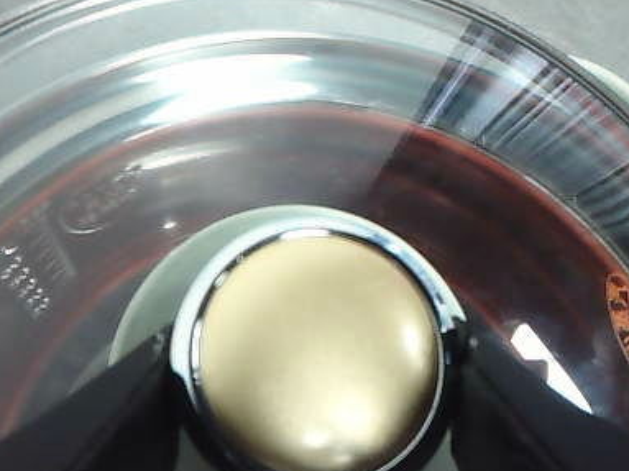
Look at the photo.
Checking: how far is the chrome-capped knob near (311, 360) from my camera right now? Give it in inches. Roughly 4.3 inches.
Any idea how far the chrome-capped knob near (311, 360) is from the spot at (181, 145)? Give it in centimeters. It comes to 9.2 centimeters.
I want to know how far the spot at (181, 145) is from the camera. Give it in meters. The camera is 0.185 meters from the spot at (181, 145).
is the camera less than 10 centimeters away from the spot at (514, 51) no
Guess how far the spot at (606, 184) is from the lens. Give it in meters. Roughly 0.183 meters from the viewpoint.
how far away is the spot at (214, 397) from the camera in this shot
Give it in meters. 0.109 meters or so.
